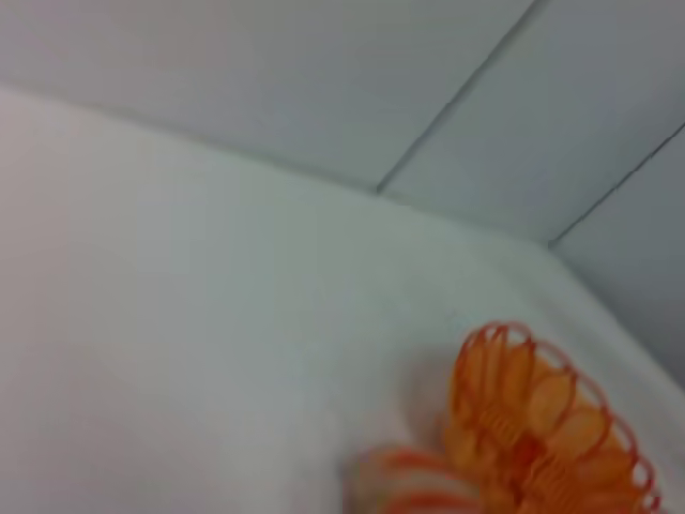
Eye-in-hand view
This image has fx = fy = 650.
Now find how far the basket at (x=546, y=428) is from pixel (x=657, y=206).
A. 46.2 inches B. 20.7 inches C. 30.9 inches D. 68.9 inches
B. 20.7 inches
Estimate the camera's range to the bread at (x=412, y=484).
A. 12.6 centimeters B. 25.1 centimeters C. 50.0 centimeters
B. 25.1 centimeters
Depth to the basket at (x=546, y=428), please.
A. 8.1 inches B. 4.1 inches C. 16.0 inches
C. 16.0 inches
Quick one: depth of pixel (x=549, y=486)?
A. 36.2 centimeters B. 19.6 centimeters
A. 36.2 centimeters
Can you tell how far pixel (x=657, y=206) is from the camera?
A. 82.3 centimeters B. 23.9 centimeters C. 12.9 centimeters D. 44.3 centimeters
A. 82.3 centimeters
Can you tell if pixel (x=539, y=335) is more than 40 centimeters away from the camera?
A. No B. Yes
B. Yes
